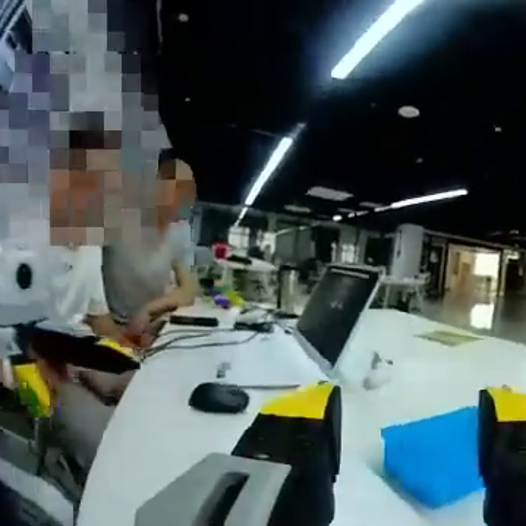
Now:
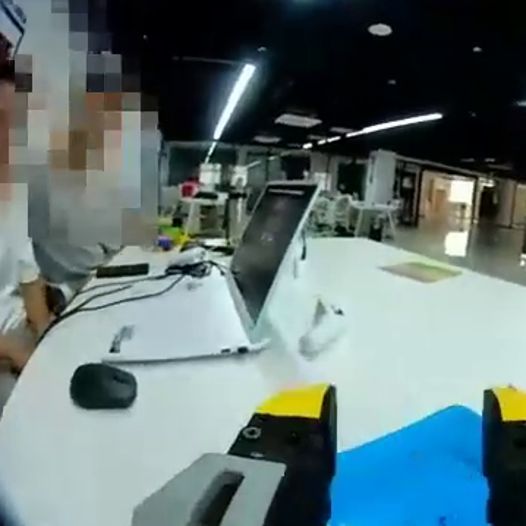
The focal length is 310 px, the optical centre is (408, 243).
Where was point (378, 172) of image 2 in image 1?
[406, 245]
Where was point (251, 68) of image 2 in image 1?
[287, 141]
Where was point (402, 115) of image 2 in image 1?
[429, 190]
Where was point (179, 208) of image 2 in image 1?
[212, 269]
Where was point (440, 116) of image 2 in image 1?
[465, 192]
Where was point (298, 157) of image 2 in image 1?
[327, 229]
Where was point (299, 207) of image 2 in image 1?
[366, 286]
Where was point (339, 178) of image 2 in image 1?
[367, 251]
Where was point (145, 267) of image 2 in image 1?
[215, 320]
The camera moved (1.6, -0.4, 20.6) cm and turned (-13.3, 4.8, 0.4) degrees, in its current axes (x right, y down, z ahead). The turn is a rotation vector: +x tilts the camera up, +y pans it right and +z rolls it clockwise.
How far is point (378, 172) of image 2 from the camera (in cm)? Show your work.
In image 1: (406, 245)
Lens distortion: small
Corrected for the turn = (406, 245) rotated by (13.3, -4.8, -0.4) degrees = (379, 172)
Shift in x = 379 - 378 = 1 px, too small to triangulate
Depth by eye ≈ 462.5 cm
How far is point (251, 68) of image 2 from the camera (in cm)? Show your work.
In image 1: (287, 141)
Lens distortion: too large to triangulate
Depth by eye ≈ 312.0 cm
